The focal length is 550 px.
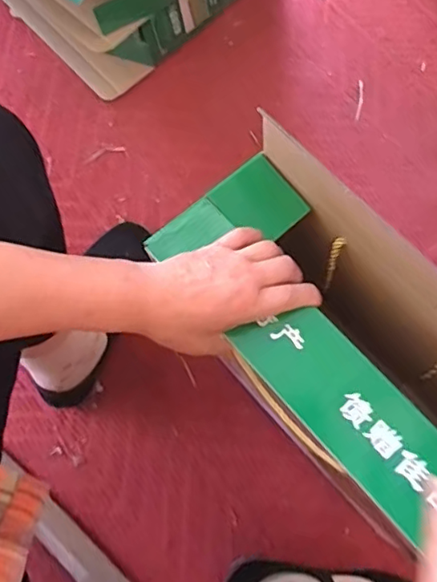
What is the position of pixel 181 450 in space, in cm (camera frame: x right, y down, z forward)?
(-4.1, 19.3, 75.2)

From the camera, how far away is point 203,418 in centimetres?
75.4

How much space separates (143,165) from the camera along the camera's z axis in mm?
805

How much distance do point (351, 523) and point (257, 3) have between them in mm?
759

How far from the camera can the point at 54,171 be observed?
0.81 metres

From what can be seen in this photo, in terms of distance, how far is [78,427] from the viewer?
759 millimetres

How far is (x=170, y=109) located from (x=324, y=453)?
0.55 metres

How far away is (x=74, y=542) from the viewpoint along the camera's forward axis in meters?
0.73

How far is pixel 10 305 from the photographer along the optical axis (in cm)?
36.8

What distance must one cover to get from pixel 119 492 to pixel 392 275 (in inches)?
17.89

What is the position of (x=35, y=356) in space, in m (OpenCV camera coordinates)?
(-0.185, 0.061, 0.615)

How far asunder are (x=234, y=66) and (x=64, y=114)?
267 mm

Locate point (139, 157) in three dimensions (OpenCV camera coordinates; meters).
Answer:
(-0.112, -0.199, 0.806)

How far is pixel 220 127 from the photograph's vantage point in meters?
0.80

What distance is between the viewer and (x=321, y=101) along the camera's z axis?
80.3 cm

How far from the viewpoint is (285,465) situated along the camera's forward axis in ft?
2.40
